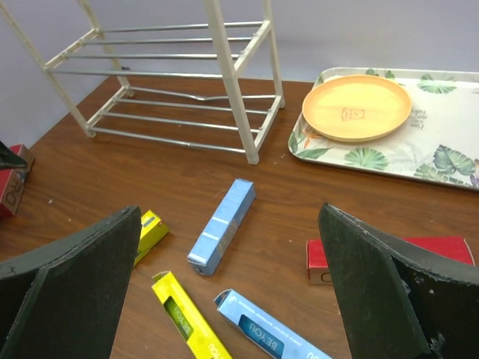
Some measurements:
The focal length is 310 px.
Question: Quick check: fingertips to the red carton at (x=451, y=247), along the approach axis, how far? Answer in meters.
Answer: 0.087 meters.

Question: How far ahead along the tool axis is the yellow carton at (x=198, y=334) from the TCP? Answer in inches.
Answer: I'd say 0.3 inches.

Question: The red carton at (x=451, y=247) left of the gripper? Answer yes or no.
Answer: No.

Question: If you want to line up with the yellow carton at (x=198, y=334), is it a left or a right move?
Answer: That's left.

